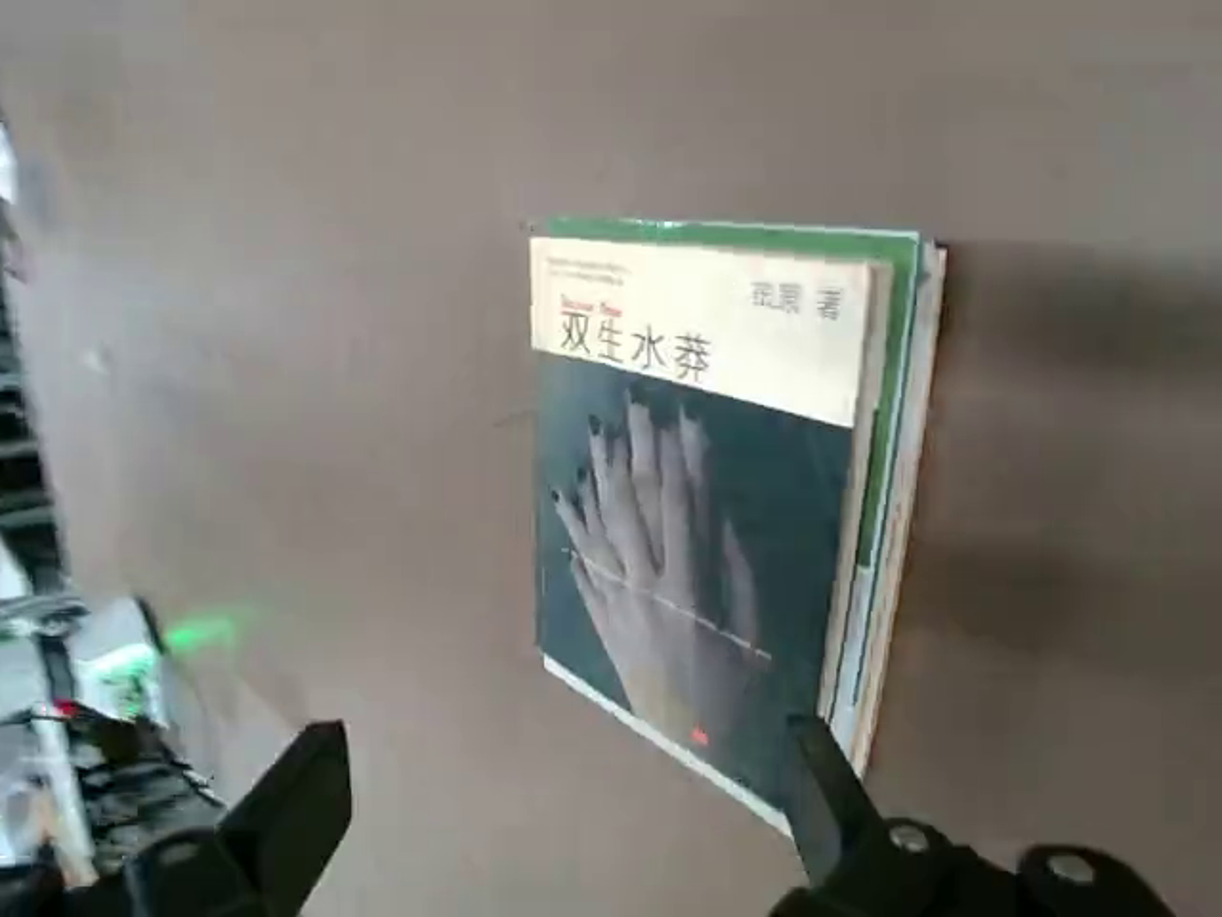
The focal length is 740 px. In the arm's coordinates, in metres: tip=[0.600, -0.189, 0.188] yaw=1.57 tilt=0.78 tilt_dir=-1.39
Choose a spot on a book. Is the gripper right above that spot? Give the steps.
Book: pixel (716, 497)
Spot straight below the gripper: (882, 541)
Error right in the picture ≈ -0.059 m
Error up in the picture ≈ 0.008 m
Picture right, in the arm's axes = (cos(yaw), sin(yaw)) = (cos(1.57), sin(1.57)) = (0.001, 1.000)
Picture up, in the arm's axes = (-sin(yaw), cos(yaw)) = (-1.000, 0.001)
Move = error right × picture right + error up × picture up = -0.059 × (0.001, 1.000) + 0.008 × (-1.000, 0.001) = (-0.008, -0.059) m
New position = tip + move = (0.600, -0.189) + (-0.008, -0.059) = (0.592, -0.248) m
Length of the move = √((-0.008)² + (-0.059)²) = 0.060 m
Lined up (within 0.02 m)? 0.060 ≥ 0.02, so no
